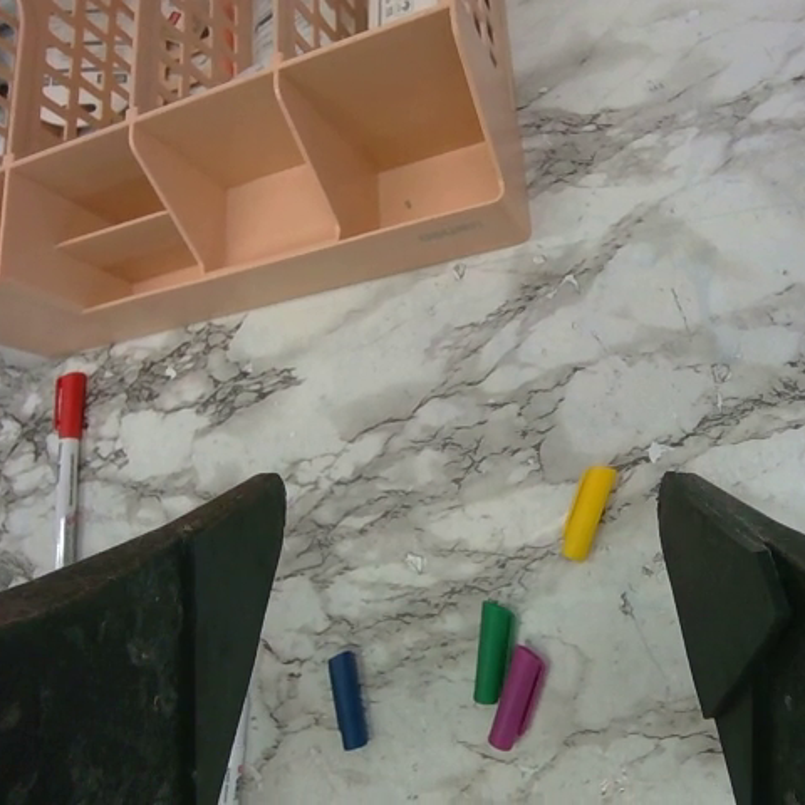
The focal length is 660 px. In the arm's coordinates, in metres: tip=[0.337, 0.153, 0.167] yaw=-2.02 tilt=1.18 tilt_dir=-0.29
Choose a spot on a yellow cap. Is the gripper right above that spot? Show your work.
Yellow cap: at (589, 510)
Where the gripper would land: (604, 532)
Error right in the picture ≈ -0.003 m
Error up in the picture ≈ 0.009 m
Picture right, in the arm's axes = (cos(yaw), sin(yaw)) = (cos(-2.02), sin(-2.02)) = (-0.434, -0.901)
Picture up, in the arm's axes = (-sin(yaw), cos(yaw)) = (0.901, -0.434)
Move = error right × picture right + error up × picture up = -0.003 × (-0.434, -0.901) + 0.009 × (0.901, -0.434) = (0.009, -0.001) m
Goal = tip + move = (0.337, 0.153) + (0.009, -0.001) = (0.346, 0.152) m
Distance to move = √(0.009² + (-0.001)²) = 0.009 m
Lined up (within 0.02 m)? 0.009 < 0.02, so yes
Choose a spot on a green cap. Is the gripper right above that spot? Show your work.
Green cap: at (495, 651)
Where the gripper would land: (604, 532)
Error right in the picture ≈ -0.047 m
Error up in the picture ≈ -0.049 m
Picture right, in the arm's axes = (cos(yaw), sin(yaw)) = (cos(-2.02), sin(-2.02)) = (-0.434, -0.901)
Picture up, in the arm's axes = (-sin(yaw), cos(yaw)) = (0.901, -0.434)
Move = error right × picture right + error up × picture up = -0.047 × (-0.434, -0.901) + (-0.049) × (0.901, -0.434) = (-0.024, 0.064) m
Goal = tip + move = (0.337, 0.153) + (-0.024, 0.064) = (0.313, 0.217) m
Distance to move = √((-0.024)² + 0.064²) = 0.068 m
Lined up (within 0.02 m)? 0.068 ≥ 0.02, so no
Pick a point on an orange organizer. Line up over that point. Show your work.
Orange organizer: at (347, 218)
Where the gripper would land: (604, 532)
Error right in the picture ≈ -0.107 m
Error up in the picture ≈ 0.149 m
Picture right, in the arm's axes = (cos(yaw), sin(yaw)) = (cos(-2.02), sin(-2.02)) = (-0.434, -0.901)
Picture up, in the arm's axes = (-sin(yaw), cos(yaw)) = (0.901, -0.434)
Move = error right × picture right + error up × picture up = -0.107 × (-0.434, -0.901) + 0.149 × (0.901, -0.434) = (0.181, 0.032) m
Goal = tip + move = (0.337, 0.153) + (0.181, 0.032) = (0.518, 0.185) m
Distance to move = √(0.181² + 0.032²) = 0.184 m
Lined up before moving (within 0.02 m)? 0.184 ≥ 0.02, so no
